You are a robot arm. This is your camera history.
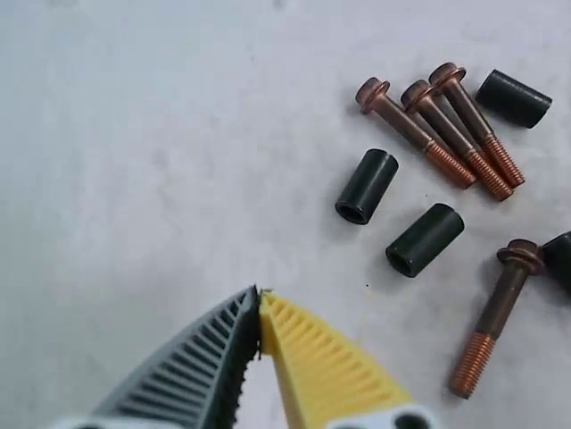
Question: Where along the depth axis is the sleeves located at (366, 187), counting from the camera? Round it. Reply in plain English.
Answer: From the lens, the sleeves located at (366, 187) are about 7 inches away.

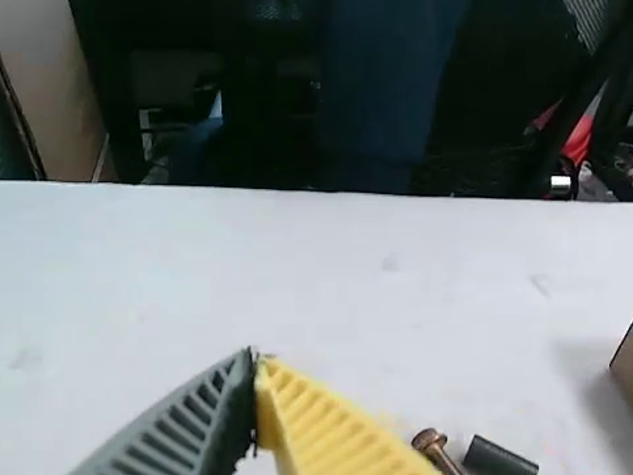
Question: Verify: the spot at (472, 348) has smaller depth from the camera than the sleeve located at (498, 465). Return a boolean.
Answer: False

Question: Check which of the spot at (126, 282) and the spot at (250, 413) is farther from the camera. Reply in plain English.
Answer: Given the spot at (126, 282) and the spot at (250, 413), the farther one from the lens is the spot at (126, 282).

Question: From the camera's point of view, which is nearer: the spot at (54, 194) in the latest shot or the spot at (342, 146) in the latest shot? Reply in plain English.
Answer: Of the spot at (54, 194) in the latest shot and the spot at (342, 146) in the latest shot, the shallower in depth is the spot at (54, 194) in the latest shot.

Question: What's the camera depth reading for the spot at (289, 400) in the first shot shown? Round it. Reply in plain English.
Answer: The camera's distance to the spot at (289, 400) in the first shot shown comes out to 4 inches.

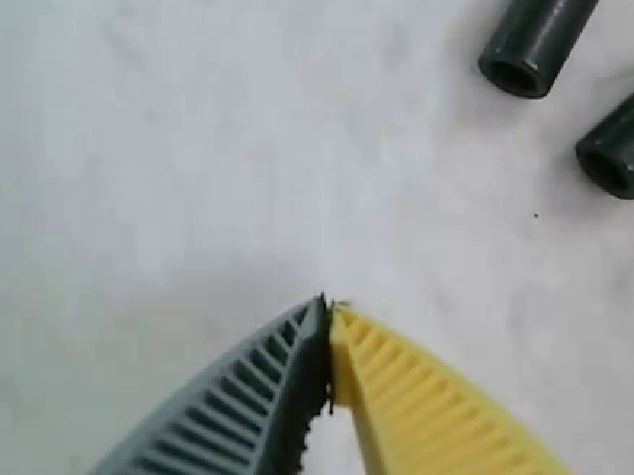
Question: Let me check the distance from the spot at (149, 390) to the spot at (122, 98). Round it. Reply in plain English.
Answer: The vector from the spot at (149, 390) to the spot at (122, 98) has a length of 3 inches.

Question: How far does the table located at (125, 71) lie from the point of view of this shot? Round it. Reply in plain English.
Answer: From the look of it, the table located at (125, 71) is 6 inches from the camera.

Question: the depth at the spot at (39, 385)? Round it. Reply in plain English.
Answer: In camera coordinates, the spot at (39, 385) has a depth of 6 inches.

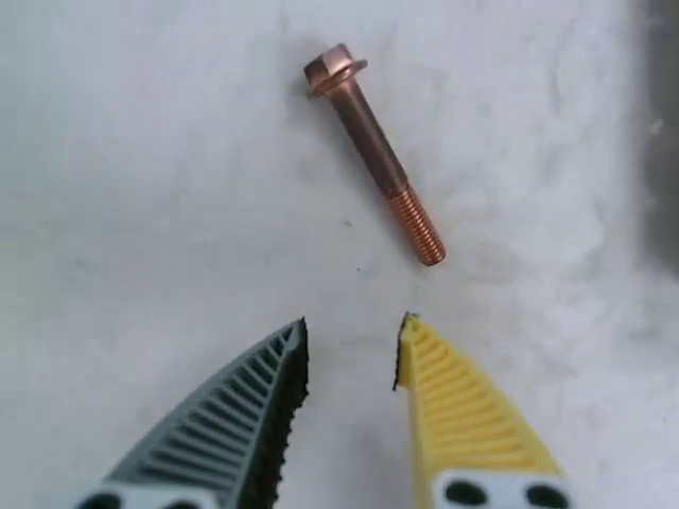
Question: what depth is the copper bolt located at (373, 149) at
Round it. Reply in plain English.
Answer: The estimated depth of the copper bolt located at (373, 149) from the camera is 6 inches.

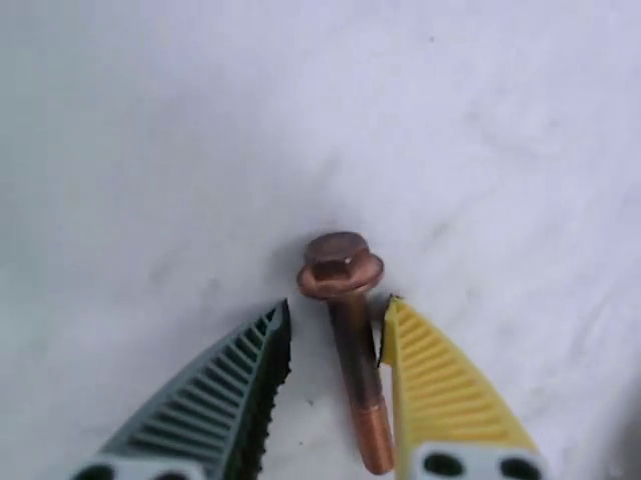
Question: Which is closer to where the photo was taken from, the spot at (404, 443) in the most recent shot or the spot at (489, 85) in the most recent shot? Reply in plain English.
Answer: Of the spot at (489, 85) in the most recent shot and the spot at (404, 443) in the most recent shot, the one nearer the lens is the spot at (404, 443) in the most recent shot.

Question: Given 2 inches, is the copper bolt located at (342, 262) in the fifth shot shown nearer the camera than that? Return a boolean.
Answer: False

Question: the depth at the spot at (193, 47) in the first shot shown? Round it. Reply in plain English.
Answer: The range from the camera to the spot at (193, 47) in the first shot shown is 9 inches.

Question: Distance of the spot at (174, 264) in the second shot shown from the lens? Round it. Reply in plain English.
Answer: Along the camera's viewing axis, the spot at (174, 264) in the second shot shown is 19 inches out.

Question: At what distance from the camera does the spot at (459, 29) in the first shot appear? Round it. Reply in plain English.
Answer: The spot at (459, 29) in the first shot sits 9 inches from the camera.

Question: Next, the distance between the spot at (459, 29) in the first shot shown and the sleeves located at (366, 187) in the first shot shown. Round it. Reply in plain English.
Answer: The spot at (459, 29) in the first shot shown and the sleeves located at (366, 187) in the first shot shown are 5 inches apart.

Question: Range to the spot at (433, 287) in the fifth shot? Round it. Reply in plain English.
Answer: Seen from the camera, the spot at (433, 287) in the fifth shot lies at a depth of 5 inches.

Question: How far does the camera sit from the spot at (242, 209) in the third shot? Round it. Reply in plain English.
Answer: The z-distance from the camera to the spot at (242, 209) in the third shot is 6 inches.

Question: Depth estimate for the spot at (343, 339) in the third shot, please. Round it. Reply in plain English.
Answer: The distance between the lens and the spot at (343, 339) in the third shot is 5 inches.

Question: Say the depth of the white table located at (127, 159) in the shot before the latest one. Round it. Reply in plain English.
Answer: Along the camera's viewing axis, the white table located at (127, 159) in the shot before the latest one is 6 inches out.

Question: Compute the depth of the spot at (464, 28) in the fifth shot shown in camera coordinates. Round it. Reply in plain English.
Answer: From the look of it, the spot at (464, 28) in the fifth shot shown is 4 inches from the camera.

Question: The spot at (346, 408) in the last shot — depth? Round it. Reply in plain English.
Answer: Looking through the camera, the spot at (346, 408) in the last shot is about 6 inches away.

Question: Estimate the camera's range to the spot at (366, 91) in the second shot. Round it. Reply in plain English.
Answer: Along the camera's viewing axis, the spot at (366, 91) in the second shot is 27 inches out.

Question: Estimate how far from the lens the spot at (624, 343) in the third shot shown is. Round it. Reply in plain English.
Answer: The camera is separated from the spot at (624, 343) in the third shot shown by 6 inches.

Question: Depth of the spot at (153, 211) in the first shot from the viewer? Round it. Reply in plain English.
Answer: The spot at (153, 211) in the first shot has a depth from the camera of 8 inches.

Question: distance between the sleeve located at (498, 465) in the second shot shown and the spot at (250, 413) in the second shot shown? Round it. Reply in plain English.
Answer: Straight-line distance, the sleeve located at (498, 465) in the second shot shown to the spot at (250, 413) in the second shot shown: 10 inches.

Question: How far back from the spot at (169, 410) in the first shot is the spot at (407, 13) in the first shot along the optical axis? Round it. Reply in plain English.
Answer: The spot at (407, 13) in the first shot sits deeper in the scene than the spot at (169, 410) in the first shot, by 6 inches.

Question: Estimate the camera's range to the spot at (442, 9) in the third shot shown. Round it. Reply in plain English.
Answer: The image puts the spot at (442, 9) in the third shot shown at a depth of 6 inches.

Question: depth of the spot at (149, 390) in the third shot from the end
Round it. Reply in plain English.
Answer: The image puts the spot at (149, 390) in the third shot from the end at a depth of 6 inches.

